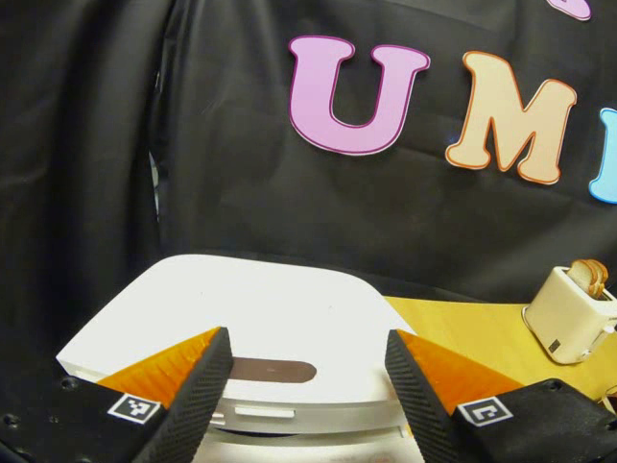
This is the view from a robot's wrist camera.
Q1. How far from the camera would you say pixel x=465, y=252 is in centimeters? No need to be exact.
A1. Roughly 66 cm.

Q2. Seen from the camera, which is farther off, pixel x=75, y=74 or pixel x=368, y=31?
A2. Pixel x=368, y=31 is farther.

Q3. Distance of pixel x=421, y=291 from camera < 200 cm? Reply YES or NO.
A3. YES

